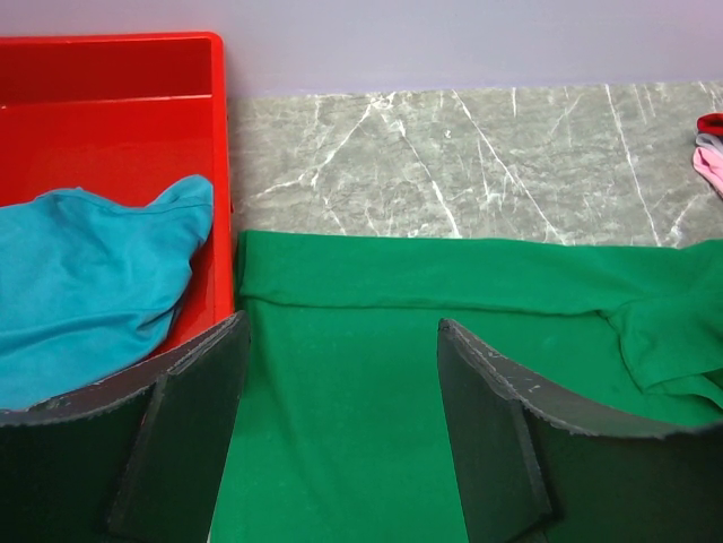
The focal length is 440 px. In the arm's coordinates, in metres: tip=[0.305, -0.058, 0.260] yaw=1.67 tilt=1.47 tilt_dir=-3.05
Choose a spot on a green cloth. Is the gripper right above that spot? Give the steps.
Green cloth: pixel (340, 457)
Where the gripper would land: (327, 463)
Gap right in the image ≈ 0.011 m
Gap up in the image ≈ 0.005 m
Image right, in the arm's axes = (cos(yaw), sin(yaw)) = (cos(1.67), sin(1.67)) = (-0.099, 0.995)
Image up, in the arm's axes = (-sin(yaw), cos(yaw)) = (-0.995, -0.099)
Move = gap right × image right + gap up × image up = 0.011 × (-0.099, 0.995) + 0.005 × (-0.995, -0.099) = (-0.006, 0.010) m
Goal = tip + move = (0.305, -0.058) + (-0.006, 0.010) = (0.299, -0.048) m
Distance to move = √((-0.006)² + 0.010²) = 0.012 m
Lined up (within 0.02 m)? 0.012 < 0.02, so yes
